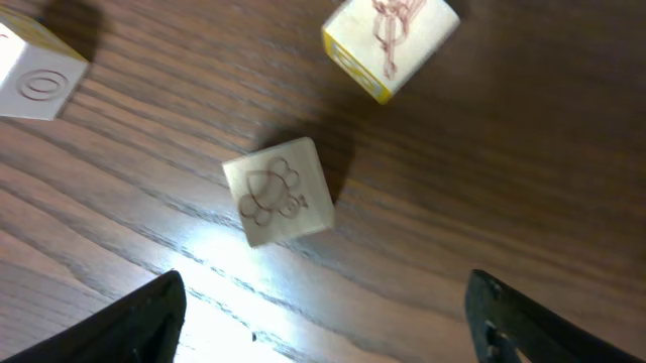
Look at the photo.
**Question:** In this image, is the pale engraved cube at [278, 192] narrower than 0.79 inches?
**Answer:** No.

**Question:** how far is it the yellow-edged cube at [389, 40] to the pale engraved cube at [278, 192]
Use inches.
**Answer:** 2.3

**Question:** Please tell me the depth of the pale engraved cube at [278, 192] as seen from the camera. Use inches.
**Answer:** 4.2

